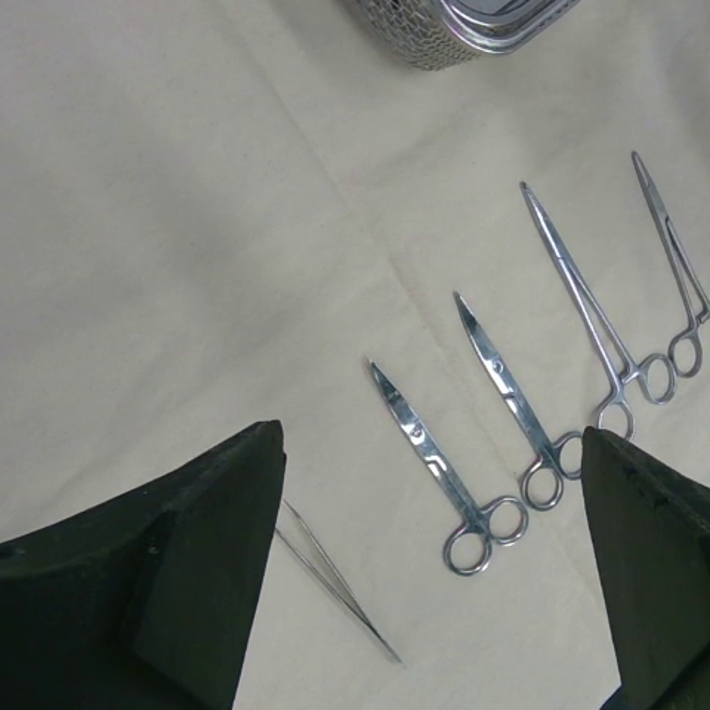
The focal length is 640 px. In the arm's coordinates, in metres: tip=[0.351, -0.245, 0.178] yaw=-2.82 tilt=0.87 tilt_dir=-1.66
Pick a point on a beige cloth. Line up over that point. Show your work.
Beige cloth: pixel (164, 207)
Going straight down, the gripper lands at: (288, 370)
Offset right in the image ≈ -0.050 m
Offset up in the image ≈ 0.069 m
Image right, in the arm's axes = (cos(yaw), sin(yaw)) = (cos(-2.82), sin(-2.82)) = (-0.949, -0.316)
Image up, in the arm's axes = (-sin(yaw), cos(yaw)) = (0.316, -0.949)
Move = offset right * image right + offset up * image up = -0.050 * (-0.949, -0.316) + 0.069 * (0.316, -0.949) = (0.069, -0.050) m
Goal = tip + move = (0.351, -0.245) + (0.069, -0.050) = (0.420, -0.295) m
Distance to move = sqrt(0.069^2 + (-0.050)^2) = 0.085 m
Lined up before the move (within 0.02 m)? 0.085 >= 0.02, so no
